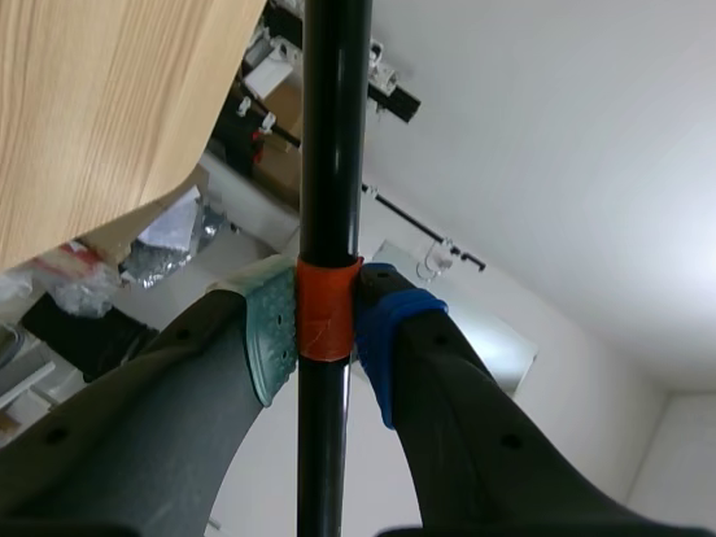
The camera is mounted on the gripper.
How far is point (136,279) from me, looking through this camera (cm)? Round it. 190 cm, roughly.
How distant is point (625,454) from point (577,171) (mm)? Straight line: 1503 mm.
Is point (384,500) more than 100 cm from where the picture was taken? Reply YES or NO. YES
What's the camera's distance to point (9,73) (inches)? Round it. About 9 in.
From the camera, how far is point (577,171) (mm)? Around 1626 mm.
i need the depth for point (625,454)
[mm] The camera is 2346 mm from point (625,454).
